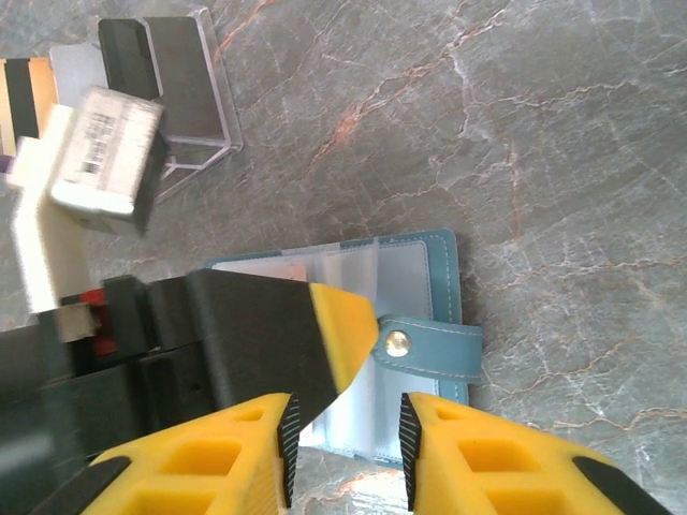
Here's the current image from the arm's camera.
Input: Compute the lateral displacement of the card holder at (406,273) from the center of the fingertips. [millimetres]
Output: 25 millimetres right
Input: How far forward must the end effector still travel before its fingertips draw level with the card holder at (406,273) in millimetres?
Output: 90 millimetres
